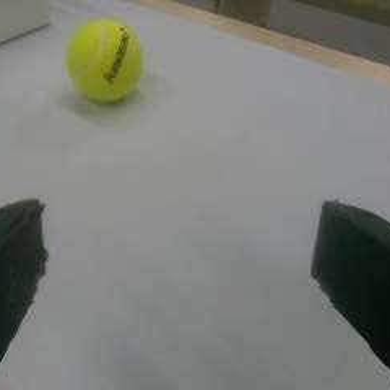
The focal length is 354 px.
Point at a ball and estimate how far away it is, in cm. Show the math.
Pixel: (106, 61)
Opposite edges: (67, 61), (142, 61)
Span in pixels = 142 − 67 = 75 px
Physical span ≈ 6.2 cm
Depth = focal length × physical span / span in pixels = 354 × 6.2 / 75 = 29.3 cm
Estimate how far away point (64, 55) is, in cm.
38.3
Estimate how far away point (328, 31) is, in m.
2.04
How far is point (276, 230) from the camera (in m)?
0.23
